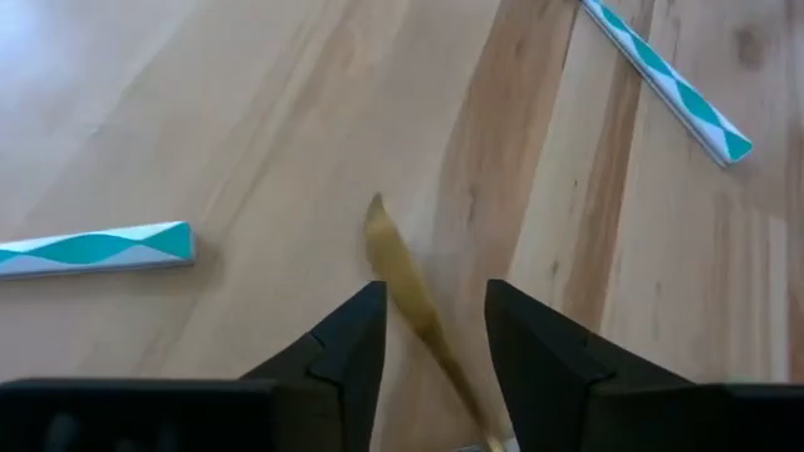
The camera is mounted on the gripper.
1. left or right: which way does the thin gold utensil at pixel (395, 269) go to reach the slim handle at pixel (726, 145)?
Right
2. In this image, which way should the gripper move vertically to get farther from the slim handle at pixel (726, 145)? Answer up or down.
Down
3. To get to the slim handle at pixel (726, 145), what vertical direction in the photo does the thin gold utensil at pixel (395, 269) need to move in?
Up
